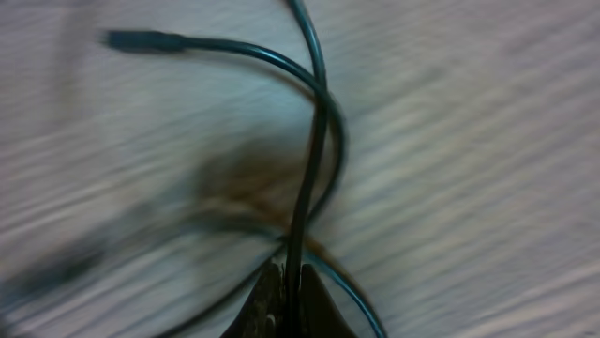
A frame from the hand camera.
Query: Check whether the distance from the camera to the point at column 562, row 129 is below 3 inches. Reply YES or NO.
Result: NO
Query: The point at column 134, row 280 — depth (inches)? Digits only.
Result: 5.4
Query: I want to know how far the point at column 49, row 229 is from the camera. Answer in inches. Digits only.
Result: 5.2
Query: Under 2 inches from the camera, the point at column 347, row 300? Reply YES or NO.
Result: NO
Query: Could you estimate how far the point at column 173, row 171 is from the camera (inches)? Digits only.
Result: 5.3
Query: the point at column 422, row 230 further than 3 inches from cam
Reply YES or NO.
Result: YES
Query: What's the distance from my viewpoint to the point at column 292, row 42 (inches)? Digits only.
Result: 5.4
